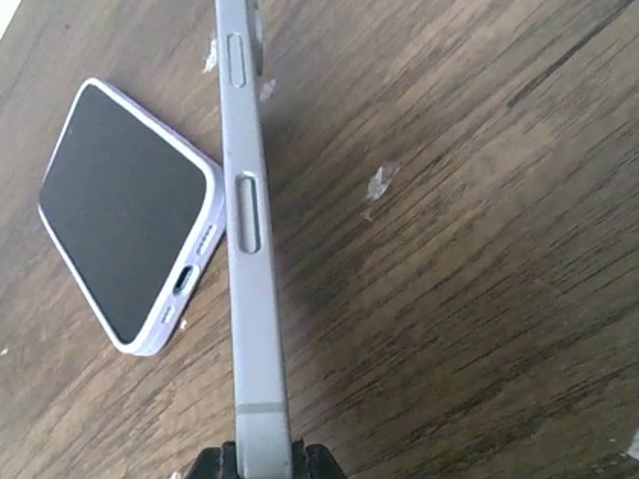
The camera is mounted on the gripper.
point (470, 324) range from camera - 135 millimeters.
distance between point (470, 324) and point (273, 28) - 133 millimeters.
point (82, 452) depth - 234 millimeters.
